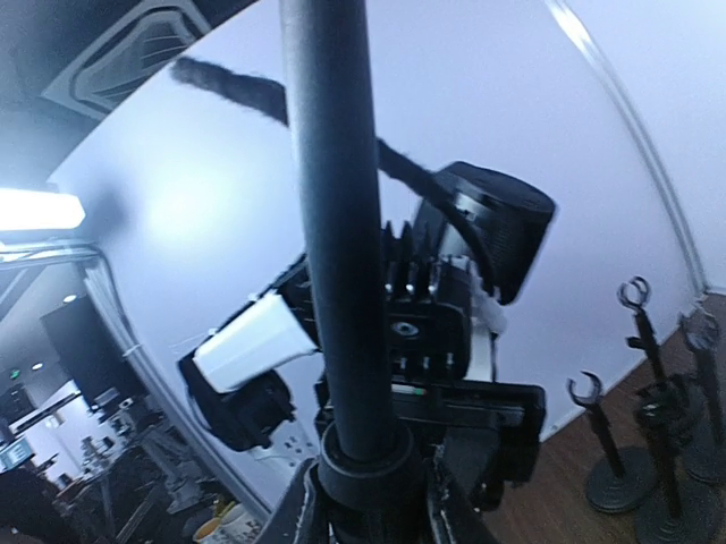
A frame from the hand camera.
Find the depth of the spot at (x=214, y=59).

56.6 centimetres

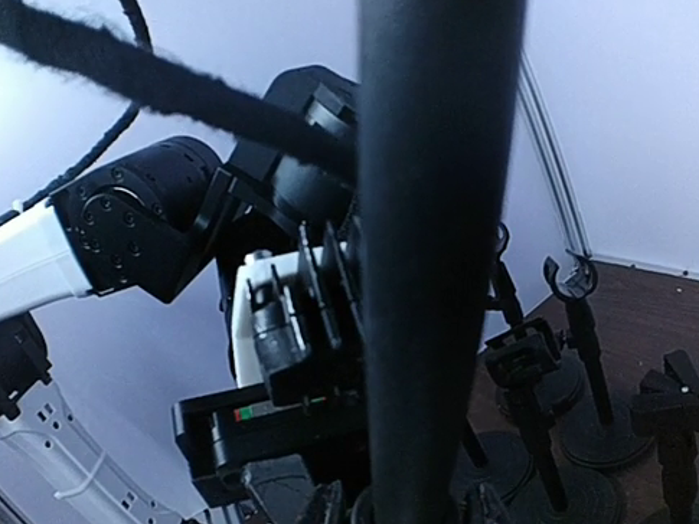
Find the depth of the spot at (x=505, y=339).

32.6 centimetres

